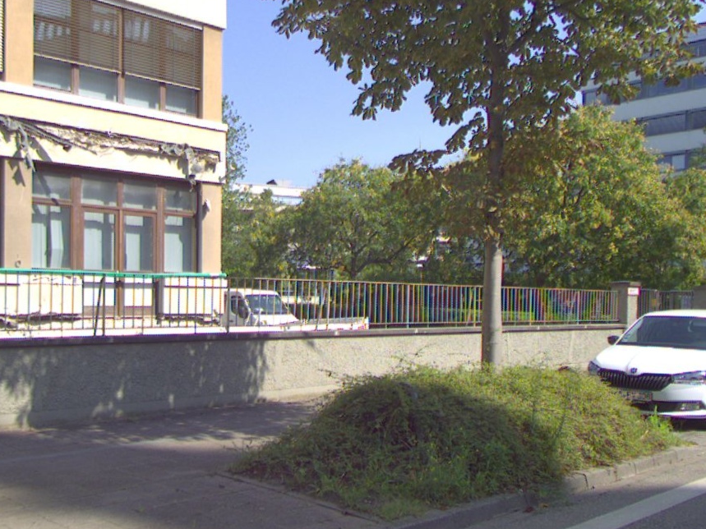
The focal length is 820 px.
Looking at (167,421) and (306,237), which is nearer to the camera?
(167,421)

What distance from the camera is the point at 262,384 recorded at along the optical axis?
11290 millimetres

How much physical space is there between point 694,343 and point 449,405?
575cm

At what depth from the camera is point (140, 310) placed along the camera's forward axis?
20.6m

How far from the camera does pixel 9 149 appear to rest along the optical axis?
1770cm

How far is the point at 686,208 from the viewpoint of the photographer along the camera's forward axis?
28189 millimetres

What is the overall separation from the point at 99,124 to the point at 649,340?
13.5 m

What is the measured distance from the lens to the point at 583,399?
8.40 meters

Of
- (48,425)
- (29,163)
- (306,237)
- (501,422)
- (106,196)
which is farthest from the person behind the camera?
(306,237)

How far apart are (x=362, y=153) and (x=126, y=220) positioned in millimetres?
19754

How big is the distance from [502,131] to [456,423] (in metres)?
3.06

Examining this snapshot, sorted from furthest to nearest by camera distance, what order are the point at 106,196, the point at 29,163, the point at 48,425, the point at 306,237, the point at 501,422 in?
the point at 306,237 → the point at 106,196 → the point at 29,163 → the point at 48,425 → the point at 501,422

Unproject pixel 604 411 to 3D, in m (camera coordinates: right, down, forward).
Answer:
(2.39, 1.38, 8.40)

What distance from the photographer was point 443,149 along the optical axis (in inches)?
315

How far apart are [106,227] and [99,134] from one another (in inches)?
91.9

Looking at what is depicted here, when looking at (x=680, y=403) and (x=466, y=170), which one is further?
(x=680, y=403)

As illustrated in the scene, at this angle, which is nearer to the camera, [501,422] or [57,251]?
[501,422]

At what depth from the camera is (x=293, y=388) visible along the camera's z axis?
11.8 meters

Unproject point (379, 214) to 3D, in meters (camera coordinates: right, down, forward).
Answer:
(0.97, -2.03, 35.40)

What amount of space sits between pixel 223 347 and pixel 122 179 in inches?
428

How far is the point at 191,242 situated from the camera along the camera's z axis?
73.6 feet

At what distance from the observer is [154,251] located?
2102 cm

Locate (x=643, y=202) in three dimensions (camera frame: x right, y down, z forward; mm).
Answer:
(8954, -1848, 27756)
